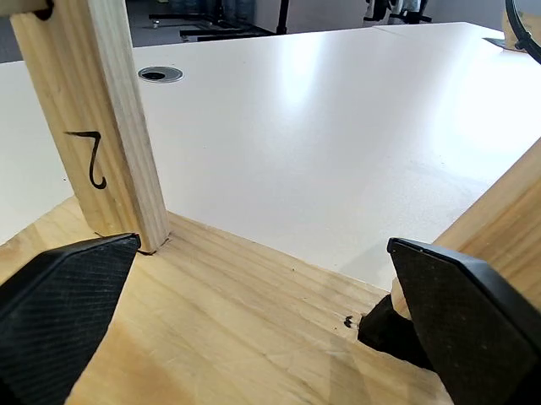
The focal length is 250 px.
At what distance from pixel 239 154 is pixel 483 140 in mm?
311

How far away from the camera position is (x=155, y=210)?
153mm

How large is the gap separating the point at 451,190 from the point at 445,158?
59 mm

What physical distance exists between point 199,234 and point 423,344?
140mm

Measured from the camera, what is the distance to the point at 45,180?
202 millimetres

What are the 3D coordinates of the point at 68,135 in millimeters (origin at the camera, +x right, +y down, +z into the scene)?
(-103, -44, 132)

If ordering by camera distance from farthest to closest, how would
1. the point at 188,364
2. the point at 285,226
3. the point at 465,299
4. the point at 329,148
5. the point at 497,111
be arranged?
the point at 497,111 > the point at 329,148 > the point at 285,226 > the point at 188,364 > the point at 465,299

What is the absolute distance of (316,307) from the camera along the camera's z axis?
142mm

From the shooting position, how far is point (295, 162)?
257 millimetres

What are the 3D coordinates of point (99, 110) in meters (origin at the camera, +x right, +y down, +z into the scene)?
(-0.080, -0.052, 0.120)

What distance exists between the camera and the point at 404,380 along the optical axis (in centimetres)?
11.9

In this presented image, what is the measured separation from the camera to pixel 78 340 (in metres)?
0.069

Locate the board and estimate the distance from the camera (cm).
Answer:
(237, 338), 12.5 cm

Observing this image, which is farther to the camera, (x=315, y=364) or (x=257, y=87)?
(x=257, y=87)

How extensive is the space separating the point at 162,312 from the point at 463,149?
1.174 ft

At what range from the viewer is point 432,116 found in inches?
14.03

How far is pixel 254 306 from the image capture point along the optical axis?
0.138 m

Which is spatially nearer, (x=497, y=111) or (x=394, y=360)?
(x=394, y=360)
